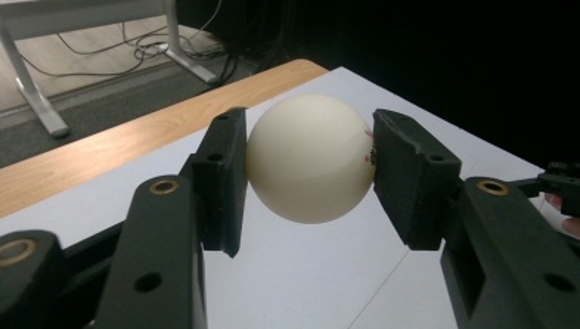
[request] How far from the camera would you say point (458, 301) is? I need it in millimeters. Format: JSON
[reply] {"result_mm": 74}
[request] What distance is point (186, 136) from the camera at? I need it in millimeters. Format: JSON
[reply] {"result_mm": 430}
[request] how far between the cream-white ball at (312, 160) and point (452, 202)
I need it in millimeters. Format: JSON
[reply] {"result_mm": 41}
